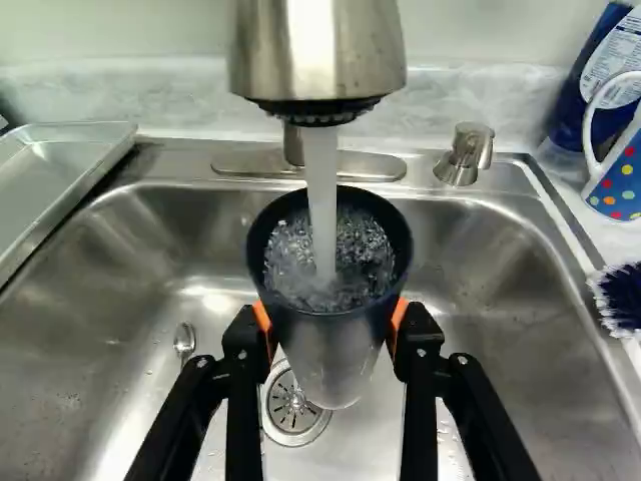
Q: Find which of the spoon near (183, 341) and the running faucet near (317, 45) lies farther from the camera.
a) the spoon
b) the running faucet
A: a
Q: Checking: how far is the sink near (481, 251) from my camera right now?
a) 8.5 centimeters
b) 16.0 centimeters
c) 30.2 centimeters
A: c
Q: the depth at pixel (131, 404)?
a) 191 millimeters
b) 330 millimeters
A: b
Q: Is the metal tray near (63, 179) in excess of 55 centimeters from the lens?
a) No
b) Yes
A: a
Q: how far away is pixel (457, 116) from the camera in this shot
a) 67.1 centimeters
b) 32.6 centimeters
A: b
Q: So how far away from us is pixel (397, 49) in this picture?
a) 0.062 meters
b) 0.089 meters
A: a
